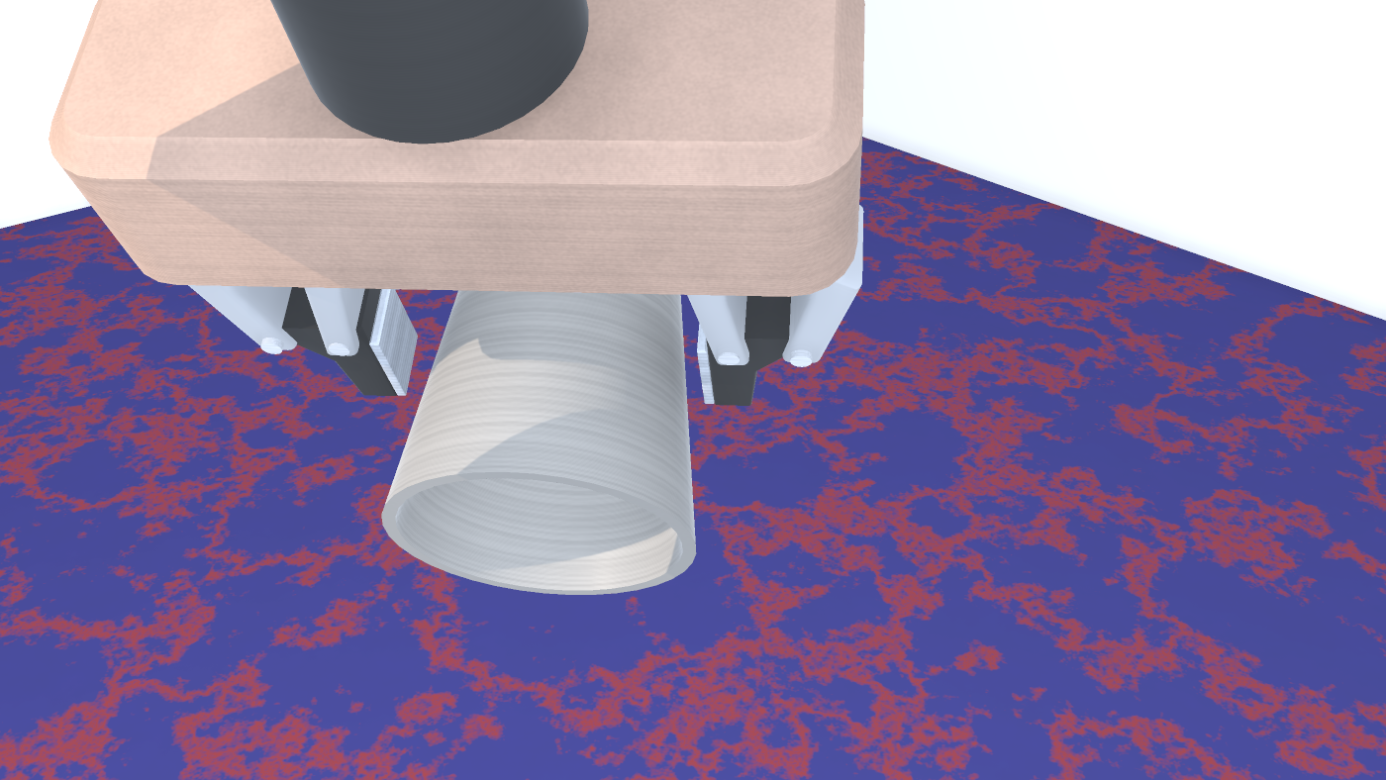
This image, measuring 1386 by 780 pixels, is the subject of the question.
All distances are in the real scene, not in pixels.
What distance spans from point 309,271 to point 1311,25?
2902mm

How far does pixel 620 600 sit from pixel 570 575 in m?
1.711

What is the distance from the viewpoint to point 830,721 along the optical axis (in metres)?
1.811

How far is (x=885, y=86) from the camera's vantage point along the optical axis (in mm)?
3636

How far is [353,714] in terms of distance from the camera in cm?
181.4

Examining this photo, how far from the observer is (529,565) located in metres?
0.335

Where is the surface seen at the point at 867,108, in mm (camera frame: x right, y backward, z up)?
(468, -3709, 755)

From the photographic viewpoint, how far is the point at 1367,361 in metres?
2.675

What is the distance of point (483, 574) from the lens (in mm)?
330

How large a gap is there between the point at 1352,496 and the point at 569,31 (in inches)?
92.51

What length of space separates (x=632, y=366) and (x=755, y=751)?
153.8cm

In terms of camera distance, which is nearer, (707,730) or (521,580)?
(521,580)

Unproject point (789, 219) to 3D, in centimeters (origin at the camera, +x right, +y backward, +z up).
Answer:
(1.5, -22.1, 2.7)

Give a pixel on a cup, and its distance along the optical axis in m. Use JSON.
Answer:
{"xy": [556, 424], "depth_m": 0.283}

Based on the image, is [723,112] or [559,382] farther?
[559,382]

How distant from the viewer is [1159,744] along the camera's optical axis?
1779mm

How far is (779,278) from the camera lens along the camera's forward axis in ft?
0.773

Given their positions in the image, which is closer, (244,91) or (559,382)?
(244,91)
